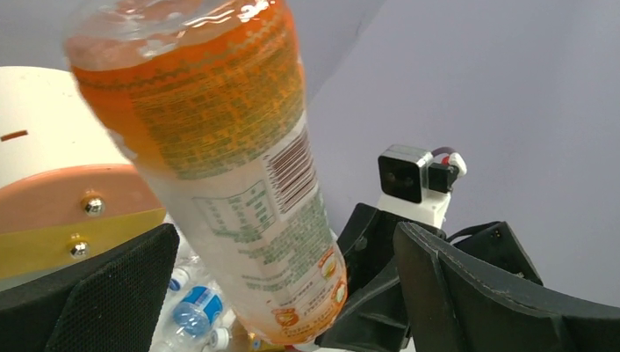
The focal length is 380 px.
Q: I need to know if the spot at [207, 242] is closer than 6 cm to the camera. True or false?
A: False.
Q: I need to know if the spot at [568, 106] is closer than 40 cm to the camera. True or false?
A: False.
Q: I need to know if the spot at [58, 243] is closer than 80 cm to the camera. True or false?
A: True.
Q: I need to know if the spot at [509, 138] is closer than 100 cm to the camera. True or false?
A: True.
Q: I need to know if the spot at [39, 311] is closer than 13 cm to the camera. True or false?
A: True.
